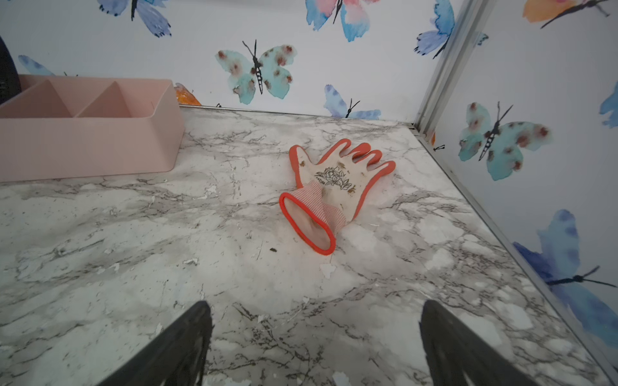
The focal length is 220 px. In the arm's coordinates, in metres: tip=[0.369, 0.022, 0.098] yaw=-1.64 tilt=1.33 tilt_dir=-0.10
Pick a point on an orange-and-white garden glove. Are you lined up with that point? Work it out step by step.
Orange-and-white garden glove: at (334, 180)
Going straight down, the gripper lands at: (297, 370)
Gap right in the picture ≈ 0.036 m
Gap up in the picture ≈ 0.178 m
Picture right, in the arm's axes = (cos(yaw), sin(yaw)) = (cos(-1.64), sin(-1.64)) = (-0.069, -0.998)
Picture up, in the arm's axes = (-sin(yaw), cos(yaw)) = (0.998, -0.069)
Move = gap right * picture right + gap up * picture up = 0.036 * (-0.069, -0.998) + 0.178 * (0.998, -0.069) = (0.175, -0.048) m
New position = tip + move = (0.369, 0.022) + (0.175, -0.048) = (0.544, -0.026) m
Length of the move = sqrt(0.175^2 + (-0.048)^2) = 0.181 m
Lined up (within 0.02 m)? 0.181 >= 0.02, so no
